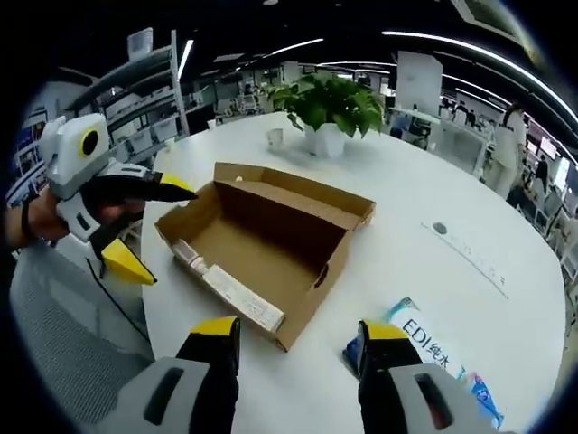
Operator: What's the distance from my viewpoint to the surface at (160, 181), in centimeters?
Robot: 15.9 cm
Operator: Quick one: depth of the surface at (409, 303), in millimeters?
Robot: 195 mm
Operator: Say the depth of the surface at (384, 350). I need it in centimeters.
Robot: 7.0 cm
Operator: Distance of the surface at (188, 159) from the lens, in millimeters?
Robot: 748 mm
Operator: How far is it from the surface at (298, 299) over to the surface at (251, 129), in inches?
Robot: 43.4 in
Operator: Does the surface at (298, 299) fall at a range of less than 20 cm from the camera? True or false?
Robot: false
